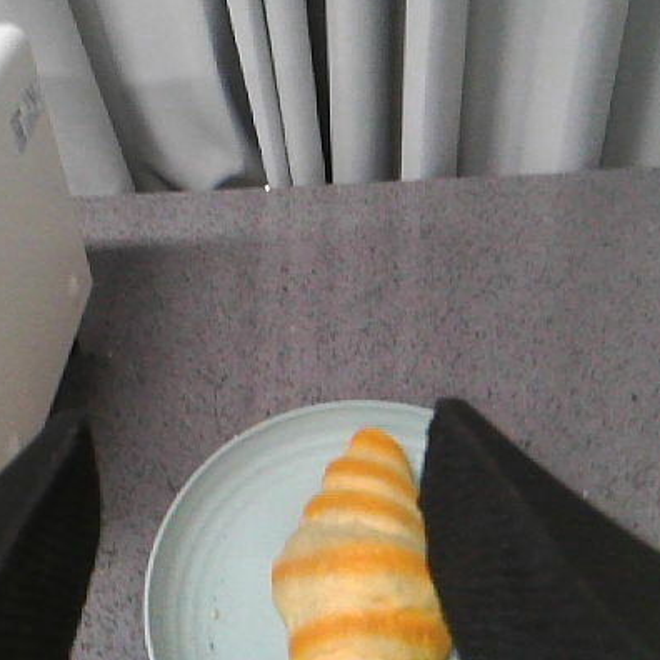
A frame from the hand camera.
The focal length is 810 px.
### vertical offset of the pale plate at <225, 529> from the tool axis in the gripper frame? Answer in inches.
Down 8.0 in.

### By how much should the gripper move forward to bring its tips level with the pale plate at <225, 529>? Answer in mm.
232 mm.

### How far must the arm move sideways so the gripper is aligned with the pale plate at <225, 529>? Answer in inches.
Left 0.7 in.

